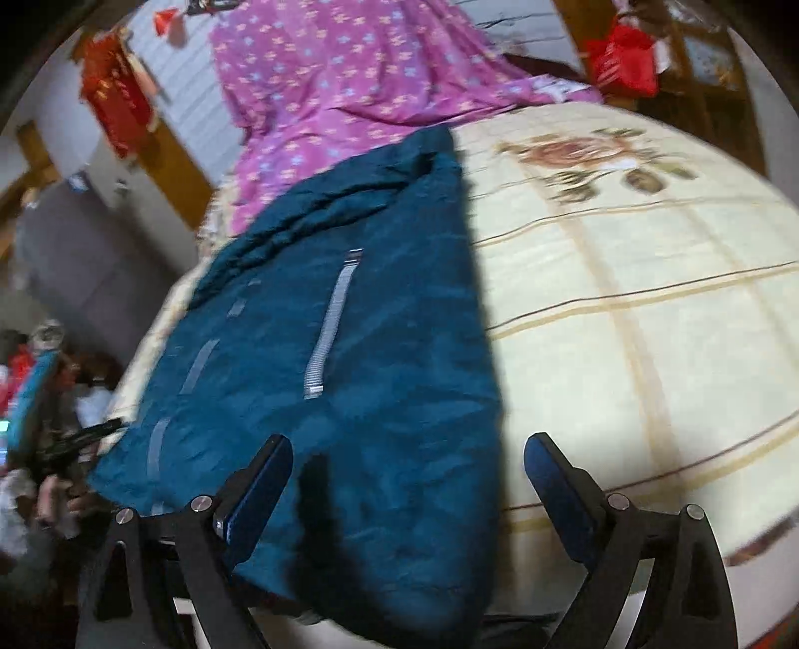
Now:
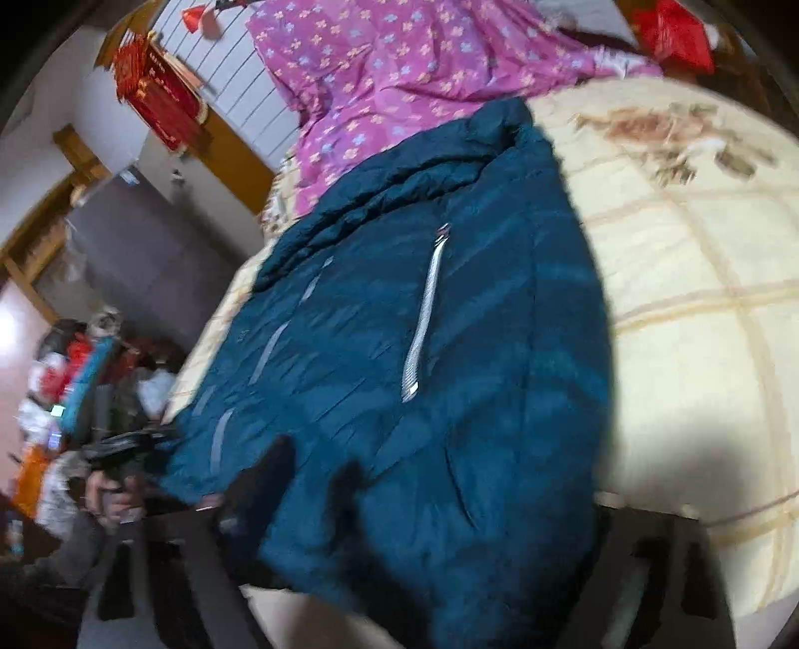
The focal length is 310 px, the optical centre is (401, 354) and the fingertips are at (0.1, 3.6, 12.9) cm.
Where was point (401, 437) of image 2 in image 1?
[307, 430]
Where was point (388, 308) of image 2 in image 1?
[300, 322]
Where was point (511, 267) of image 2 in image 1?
[404, 285]
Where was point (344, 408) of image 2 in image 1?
[262, 408]
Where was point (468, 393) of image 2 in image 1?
[365, 391]
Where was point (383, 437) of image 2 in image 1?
[291, 430]
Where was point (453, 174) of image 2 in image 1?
[368, 201]
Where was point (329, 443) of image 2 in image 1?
[249, 437]
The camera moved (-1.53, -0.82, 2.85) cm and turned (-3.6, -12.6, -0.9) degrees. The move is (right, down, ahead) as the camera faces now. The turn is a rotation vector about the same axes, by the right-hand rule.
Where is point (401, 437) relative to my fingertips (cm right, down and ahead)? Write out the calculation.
Match in image 1: (307, 430)
Lens distortion: too large to triangulate
Depth ≈ 11.8 cm
Right of the camera = (x - centre x) × depth / focal length = (401 - 401) × 11.8 / 310 = 0.0 cm
Down from the camera = (y - centre y) × depth / focal length = (437 - 354) × 11.8 / 310 = 3.2 cm
From the fingertips = (right, down, depth) - fingertips = (0.0, 3.2, 11.8) - (0.1, 3.6, 12.9) = (-0.1, -0.4, -1.1) cm
Between the fingers? yes
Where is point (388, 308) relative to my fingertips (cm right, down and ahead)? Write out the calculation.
Match in image 1: (300, 322)
Lens distortion: too large to triangulate
Depth ≈ 19.5 cm
Right of the camera = (x - centre x) × depth / focal length = (388 - 401) × 19.5 / 310 = -0.8 cm
Down from the camera = (y - centre y) × depth / focal length = (308 - 354) × 19.5 / 310 = -2.9 cm
From the fingertips = (right, down, depth) - fingertips = (-0.8, -2.9, 19.5) - (0.1, 3.6, 12.9) = (-0.9, -6.5, 6.6) cm
Between the fingers? no
